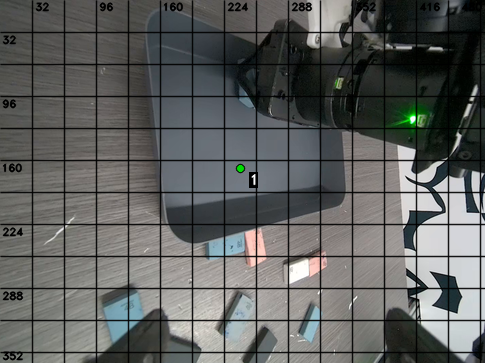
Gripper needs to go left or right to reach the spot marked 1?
left

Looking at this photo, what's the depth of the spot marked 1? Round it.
roughly 0.27 m

